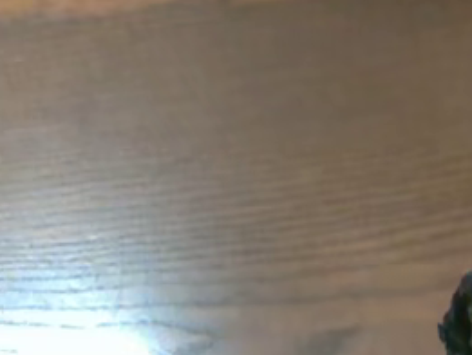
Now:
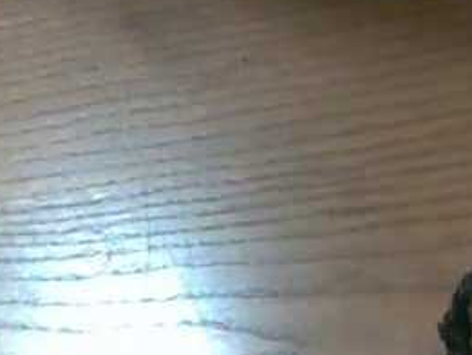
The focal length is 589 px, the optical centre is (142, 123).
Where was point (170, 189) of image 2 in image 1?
[137, 234]
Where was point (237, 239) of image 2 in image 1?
[177, 268]
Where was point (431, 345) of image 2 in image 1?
[294, 336]
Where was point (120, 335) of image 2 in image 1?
[101, 330]
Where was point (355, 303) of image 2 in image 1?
[248, 310]
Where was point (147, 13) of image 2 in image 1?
[128, 128]
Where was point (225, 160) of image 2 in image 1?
[171, 218]
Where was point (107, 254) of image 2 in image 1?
[95, 275]
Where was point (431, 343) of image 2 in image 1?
[294, 335]
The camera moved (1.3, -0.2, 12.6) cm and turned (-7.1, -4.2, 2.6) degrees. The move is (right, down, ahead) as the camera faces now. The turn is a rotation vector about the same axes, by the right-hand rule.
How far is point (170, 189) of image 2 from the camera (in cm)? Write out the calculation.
In image 1: (137, 234)
Lens distortion: small
Corrected for the turn = (137, 234) rotated by (7.1, 4.2, -2.6) degrees = (183, 159)
Parallax in y = 159 - 189 = -30 px
Pixels from centre = 159 - 123 = 36 px
Depth = (focal length · move down - pixels from centre · move ahead) / parallax = (589 · (-0.2) - 36 · 12.6) / (-30) = (-117.8 - 453.6) / (-30) = -571.4 / (-30) = 19.0 cm
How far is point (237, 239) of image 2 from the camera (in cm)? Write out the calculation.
In image 1: (177, 268)
Lens distortion: small
Corrected for the turn = (177, 268) rotated by (7.1, 4.2, -2.6) degrees = (224, 191)
Parallax in y = 191 - 239 = -48 px
Pixels from centre = 191 - 123 = 68 px
Depth = (focal length · move down - pixels from centre · move ahead) / parallax = (589 · (-0.2) - 68 · 12.6) / (-48) = (-117.8 - 856.8) / (-48) = -974.6 / (-48) = 20.3 cm
